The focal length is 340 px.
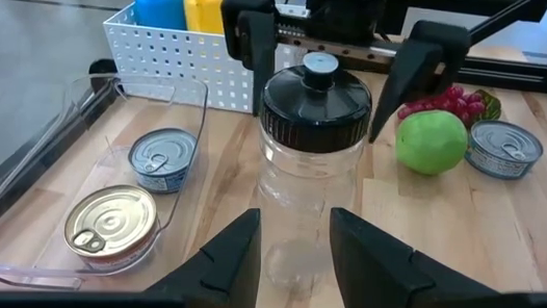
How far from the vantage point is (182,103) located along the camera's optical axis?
21.42 inches

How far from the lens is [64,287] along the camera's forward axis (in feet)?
0.979

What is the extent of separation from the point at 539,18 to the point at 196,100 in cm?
83.5

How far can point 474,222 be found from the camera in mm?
386

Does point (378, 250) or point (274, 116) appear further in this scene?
point (274, 116)

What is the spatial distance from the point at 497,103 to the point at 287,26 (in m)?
0.385

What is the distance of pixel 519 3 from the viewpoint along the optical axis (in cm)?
52.1

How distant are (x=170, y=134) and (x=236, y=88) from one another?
5.03 inches

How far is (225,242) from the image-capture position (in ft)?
0.254

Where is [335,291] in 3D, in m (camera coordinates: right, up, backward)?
(0.059, -0.132, -0.321)

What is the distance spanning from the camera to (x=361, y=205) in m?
0.401

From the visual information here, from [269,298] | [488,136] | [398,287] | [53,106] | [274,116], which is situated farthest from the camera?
[53,106]

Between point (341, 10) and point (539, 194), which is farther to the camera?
point (539, 194)

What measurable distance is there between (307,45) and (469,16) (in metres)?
0.767

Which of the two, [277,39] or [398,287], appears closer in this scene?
[398,287]

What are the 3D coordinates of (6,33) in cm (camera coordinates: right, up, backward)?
(-220.5, 99.3, -273.3)

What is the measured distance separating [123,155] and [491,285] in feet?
1.492

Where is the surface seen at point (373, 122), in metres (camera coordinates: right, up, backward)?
(0.068, 0.021, -0.229)

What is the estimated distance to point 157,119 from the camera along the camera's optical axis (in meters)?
0.515

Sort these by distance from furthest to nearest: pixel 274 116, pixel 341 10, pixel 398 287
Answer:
1. pixel 341 10
2. pixel 274 116
3. pixel 398 287

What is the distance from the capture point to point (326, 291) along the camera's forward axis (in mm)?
321

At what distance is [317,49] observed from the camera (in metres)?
0.274

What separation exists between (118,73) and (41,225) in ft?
0.874
